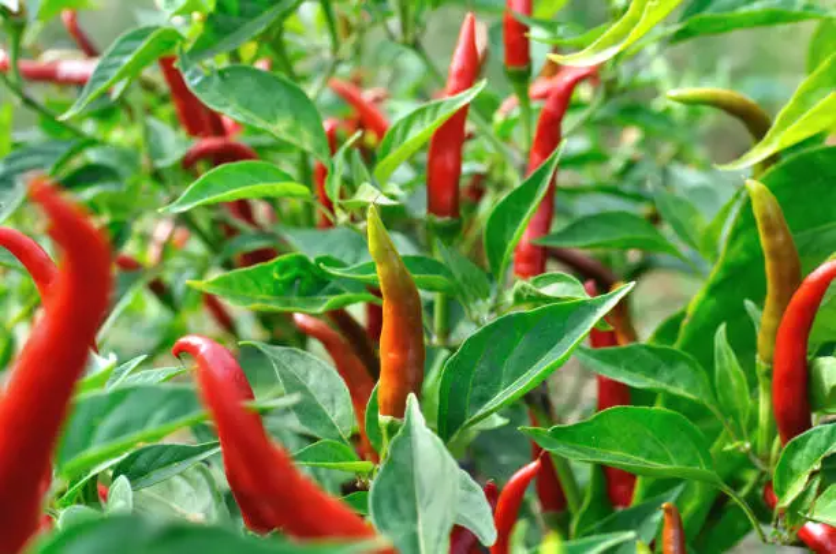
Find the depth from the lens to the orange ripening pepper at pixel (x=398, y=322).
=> roughly 41.8 centimetres
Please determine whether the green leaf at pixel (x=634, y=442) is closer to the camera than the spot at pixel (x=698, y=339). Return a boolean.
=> true
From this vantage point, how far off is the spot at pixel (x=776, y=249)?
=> roughly 43.3 centimetres
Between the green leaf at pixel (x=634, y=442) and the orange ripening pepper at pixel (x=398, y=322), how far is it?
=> roughly 8.3 centimetres
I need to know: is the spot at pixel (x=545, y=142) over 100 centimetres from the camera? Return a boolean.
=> false
